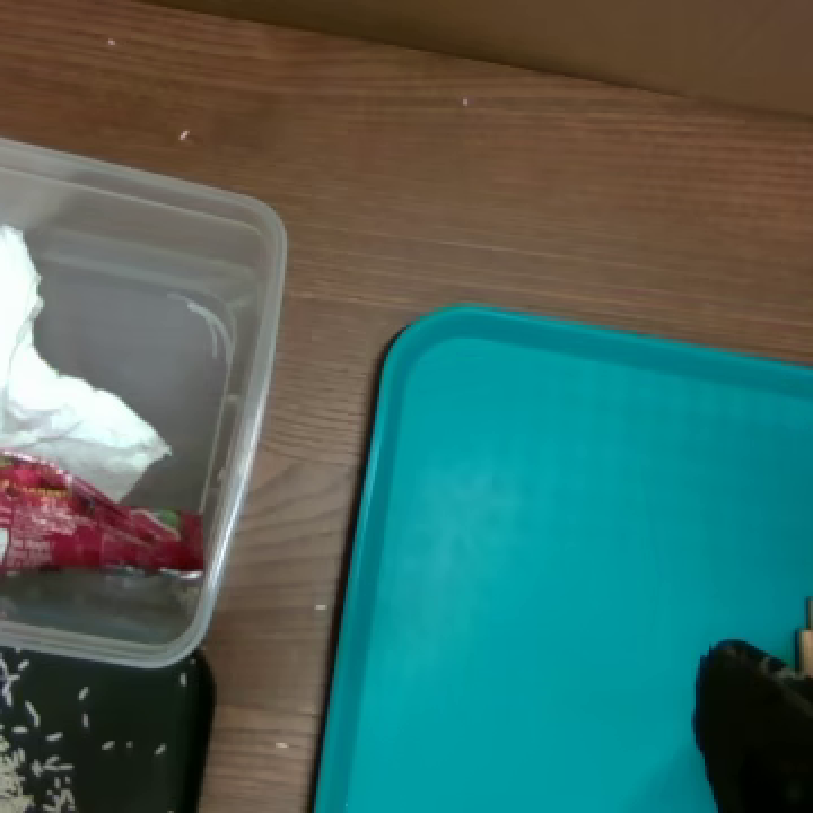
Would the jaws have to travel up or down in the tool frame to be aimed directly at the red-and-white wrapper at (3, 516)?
Shift down.
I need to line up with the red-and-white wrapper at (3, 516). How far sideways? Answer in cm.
Probably 15.5 centimeters to the left.
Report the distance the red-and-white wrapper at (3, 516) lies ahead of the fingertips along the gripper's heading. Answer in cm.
Still 20.2 centimeters.
